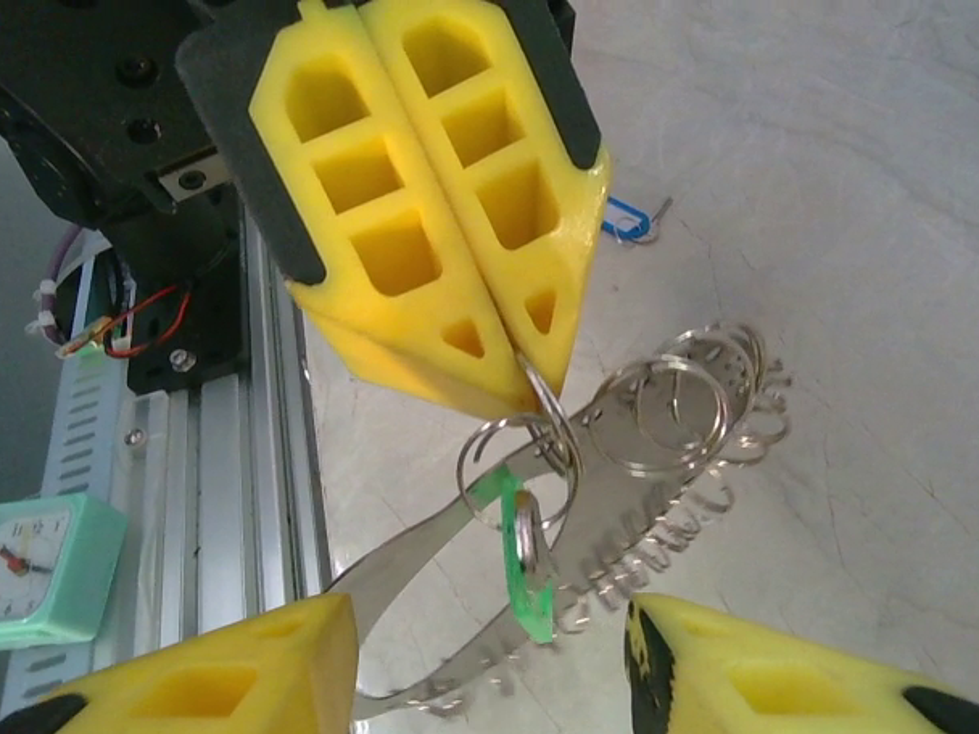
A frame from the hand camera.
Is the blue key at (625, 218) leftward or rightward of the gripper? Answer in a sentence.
The blue key at (625, 218) lies to the gripper's right.
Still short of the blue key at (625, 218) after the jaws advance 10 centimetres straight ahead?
Yes
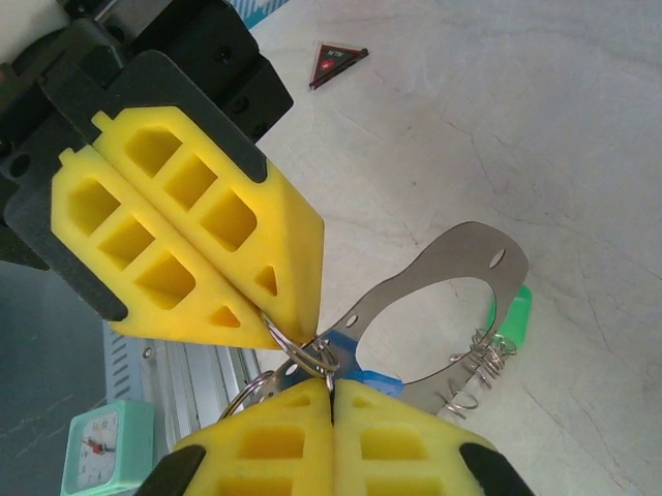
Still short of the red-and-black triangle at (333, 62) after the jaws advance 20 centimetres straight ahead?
Yes
